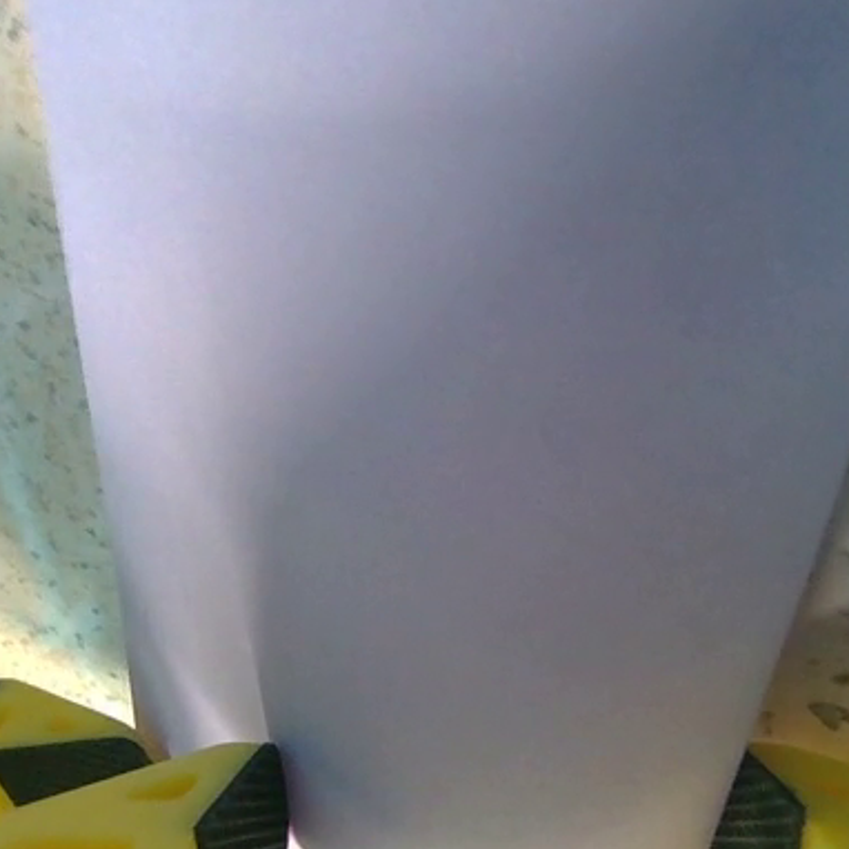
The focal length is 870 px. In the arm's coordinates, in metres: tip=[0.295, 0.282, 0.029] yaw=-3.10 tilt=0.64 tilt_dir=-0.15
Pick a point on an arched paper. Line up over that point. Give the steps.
Arched paper: at (507, 367)
Going straight down, the gripper lands at: (498, 785)
Offset right in the picture ~ 0.006 m
Offset up in the picture ~ 0.048 m
Picture right, in the arm's axes = (cos(yaw), sin(yaw)) = (cos(-3.10), sin(-3.10)) = (-0.999, -0.042)
Picture up, in the arm's axes = (-sin(yaw), cos(yaw)) = (0.042, -0.999)
Move = offset right * picture right + offset up * picture up = 0.006 * (-0.999, -0.042) + 0.048 * (0.042, -0.999) = (-0.004, -0.048) m
Target = tip + move = (0.295, 0.282) + (-0.004, -0.048) = (0.291, 0.234) m
Length of the move = sqrt((-0.004)**2 + (-0.048)**2) = 0.048 m
Lined up before moving (within 0.02 m)? 0.048 >= 0.02, so no
